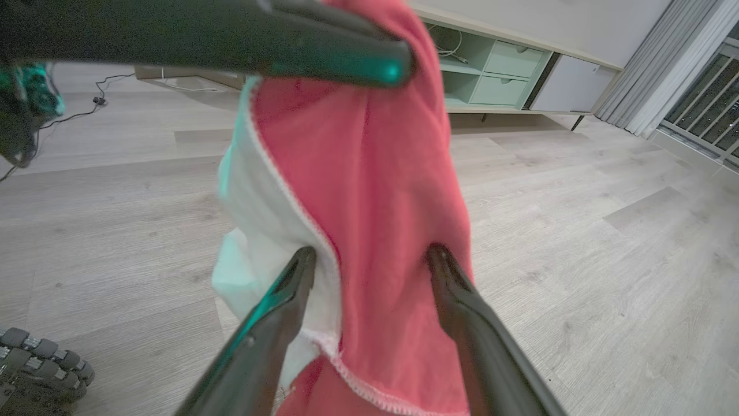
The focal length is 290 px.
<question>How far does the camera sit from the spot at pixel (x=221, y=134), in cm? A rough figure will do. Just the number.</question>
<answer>111</answer>
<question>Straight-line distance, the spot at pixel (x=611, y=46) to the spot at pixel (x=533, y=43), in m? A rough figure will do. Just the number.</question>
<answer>1.80</answer>
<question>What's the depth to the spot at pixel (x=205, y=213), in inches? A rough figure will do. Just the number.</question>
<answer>31</answer>
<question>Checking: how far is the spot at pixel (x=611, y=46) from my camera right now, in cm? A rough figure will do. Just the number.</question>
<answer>241</answer>
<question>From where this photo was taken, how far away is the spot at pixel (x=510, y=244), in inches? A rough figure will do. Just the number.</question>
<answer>39</answer>
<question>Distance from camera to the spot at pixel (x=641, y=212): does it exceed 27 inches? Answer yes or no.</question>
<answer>Yes.</answer>
